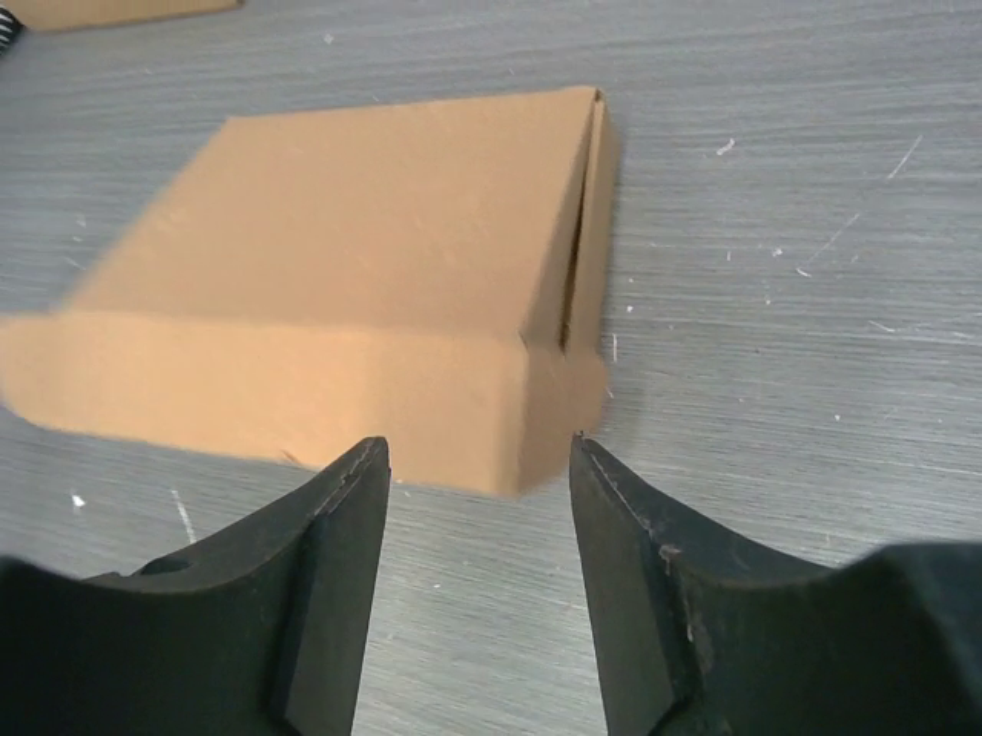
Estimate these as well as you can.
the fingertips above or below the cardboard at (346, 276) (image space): below
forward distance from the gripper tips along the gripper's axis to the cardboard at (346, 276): 12.8 centimetres
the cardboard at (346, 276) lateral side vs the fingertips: left
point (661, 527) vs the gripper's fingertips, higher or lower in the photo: lower
